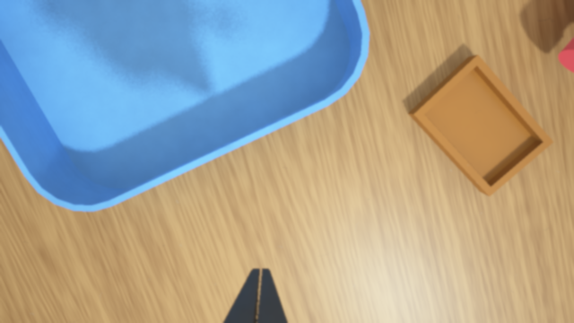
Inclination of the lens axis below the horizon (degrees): 79
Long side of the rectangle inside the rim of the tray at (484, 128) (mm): 76
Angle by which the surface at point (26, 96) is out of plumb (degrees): 0
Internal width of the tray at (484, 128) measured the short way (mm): 48
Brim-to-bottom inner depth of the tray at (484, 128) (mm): 8
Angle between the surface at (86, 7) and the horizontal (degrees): 0
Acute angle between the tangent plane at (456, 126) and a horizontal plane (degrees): 0
